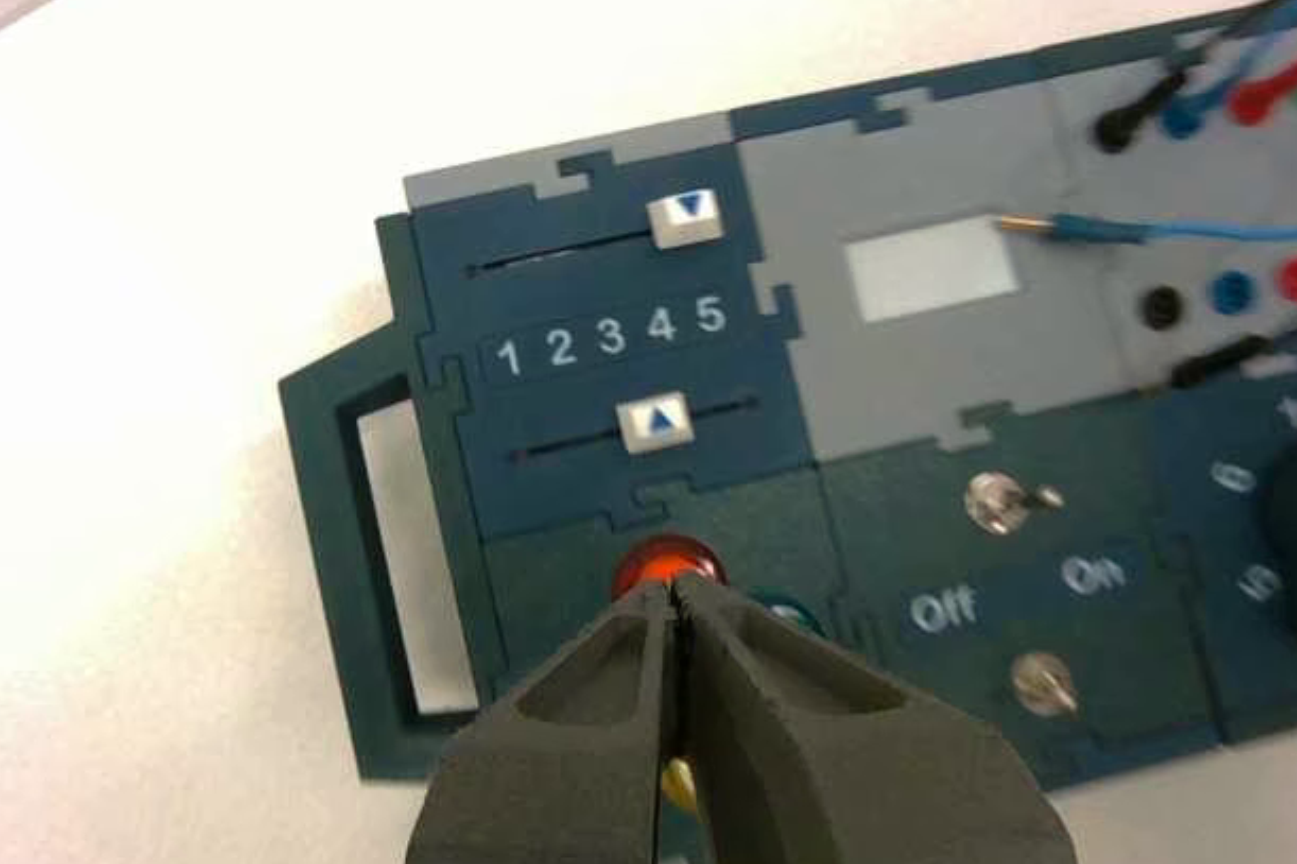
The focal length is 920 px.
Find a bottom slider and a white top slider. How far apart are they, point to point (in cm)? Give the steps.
Bottom slider: pixel (654, 421), depth ~ 26.2 cm
White top slider: pixel (688, 217), depth ~ 25.6 cm
Gap across the image ~ 5.7 cm
Depth gap = 26.2 - 25.6 = 0.6 cm
Total distance = sqrt(gap across the image**2 + depth gap**2) = sqrt(5.7**2 + 0.6**2) = 5.7 cm
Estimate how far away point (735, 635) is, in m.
0.111
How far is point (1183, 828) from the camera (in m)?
0.351
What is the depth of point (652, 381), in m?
0.267
